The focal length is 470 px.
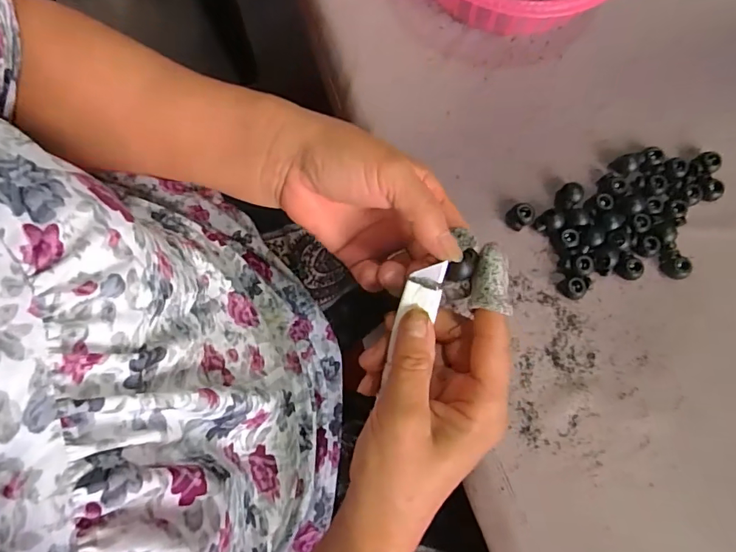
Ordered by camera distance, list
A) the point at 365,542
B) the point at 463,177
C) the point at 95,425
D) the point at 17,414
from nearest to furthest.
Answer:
the point at 17,414 → the point at 95,425 → the point at 365,542 → the point at 463,177

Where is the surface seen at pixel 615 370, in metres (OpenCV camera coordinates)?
(0.161, 0.061, 0.302)

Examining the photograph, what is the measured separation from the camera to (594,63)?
0.361m

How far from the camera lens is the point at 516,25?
35.6 centimetres

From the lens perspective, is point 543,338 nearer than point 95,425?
No

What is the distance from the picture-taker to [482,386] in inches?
9.25

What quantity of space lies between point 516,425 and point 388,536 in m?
0.114

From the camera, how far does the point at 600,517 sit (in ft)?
0.927

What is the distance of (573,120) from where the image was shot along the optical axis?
346 mm

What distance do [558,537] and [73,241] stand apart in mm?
302

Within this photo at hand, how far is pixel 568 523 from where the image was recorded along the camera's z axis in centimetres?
28.2

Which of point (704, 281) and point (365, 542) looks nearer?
point (365, 542)

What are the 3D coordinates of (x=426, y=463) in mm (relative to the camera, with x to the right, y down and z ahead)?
(28, 90, 223)

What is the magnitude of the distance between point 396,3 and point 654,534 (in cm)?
41.0

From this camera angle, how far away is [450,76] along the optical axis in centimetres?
35.2

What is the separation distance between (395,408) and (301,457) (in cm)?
14.3

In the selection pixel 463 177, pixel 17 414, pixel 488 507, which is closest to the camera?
pixel 17 414

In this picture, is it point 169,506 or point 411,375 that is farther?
point 411,375

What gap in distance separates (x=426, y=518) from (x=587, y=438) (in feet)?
0.406

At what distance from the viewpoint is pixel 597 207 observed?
12.56 inches

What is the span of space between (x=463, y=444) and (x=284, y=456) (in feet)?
0.390

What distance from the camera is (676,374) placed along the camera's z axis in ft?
0.988

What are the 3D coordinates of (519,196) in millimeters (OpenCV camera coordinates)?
(108, -57, 332)
